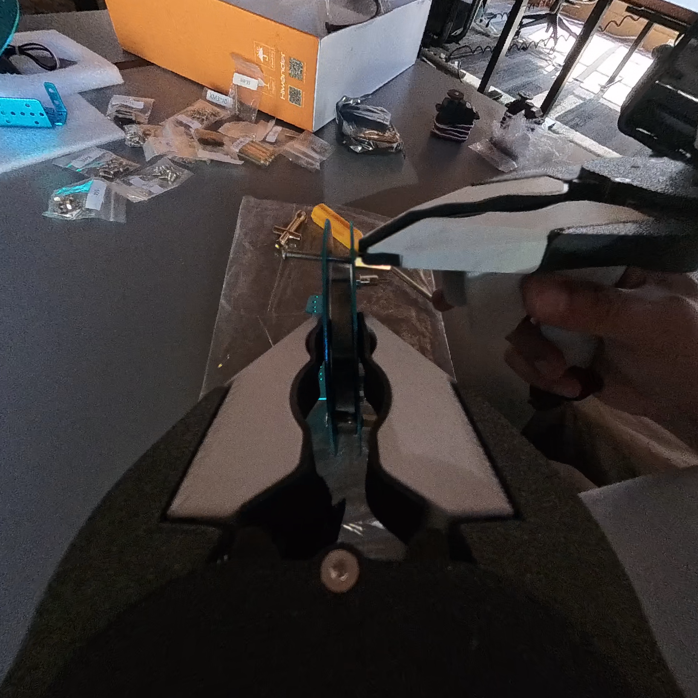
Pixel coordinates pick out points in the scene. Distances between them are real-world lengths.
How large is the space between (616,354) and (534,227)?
0.280ft

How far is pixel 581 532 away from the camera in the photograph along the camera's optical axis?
0.061m

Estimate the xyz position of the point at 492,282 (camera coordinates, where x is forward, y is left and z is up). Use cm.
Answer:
(14.4, -6.0, 2.7)

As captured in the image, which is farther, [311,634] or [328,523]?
[328,523]

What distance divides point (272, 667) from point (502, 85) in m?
3.611

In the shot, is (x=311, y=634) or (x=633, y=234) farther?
(x=633, y=234)

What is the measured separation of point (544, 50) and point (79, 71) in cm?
443.7

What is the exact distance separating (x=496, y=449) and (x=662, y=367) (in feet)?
0.441

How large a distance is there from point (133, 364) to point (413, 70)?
24.62 inches

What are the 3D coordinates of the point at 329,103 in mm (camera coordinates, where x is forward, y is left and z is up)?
(402, 23, 286)

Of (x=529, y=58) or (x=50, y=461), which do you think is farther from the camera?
(x=529, y=58)

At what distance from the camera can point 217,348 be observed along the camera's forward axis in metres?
0.234

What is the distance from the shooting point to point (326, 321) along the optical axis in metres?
0.125

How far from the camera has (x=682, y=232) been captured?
11.5 centimetres

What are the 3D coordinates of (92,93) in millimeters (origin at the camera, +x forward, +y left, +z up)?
(369, 279, 277)

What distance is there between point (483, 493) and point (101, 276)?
0.287m

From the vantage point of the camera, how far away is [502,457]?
7.4 cm

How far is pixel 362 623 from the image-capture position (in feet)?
0.151

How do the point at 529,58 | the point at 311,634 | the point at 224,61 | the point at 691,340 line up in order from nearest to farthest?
the point at 311,634 → the point at 691,340 → the point at 224,61 → the point at 529,58

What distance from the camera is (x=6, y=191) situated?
0.276 meters

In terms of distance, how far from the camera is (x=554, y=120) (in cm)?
247.2

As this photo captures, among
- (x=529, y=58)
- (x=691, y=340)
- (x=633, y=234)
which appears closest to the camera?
(x=633, y=234)

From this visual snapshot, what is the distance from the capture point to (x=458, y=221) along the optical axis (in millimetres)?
132
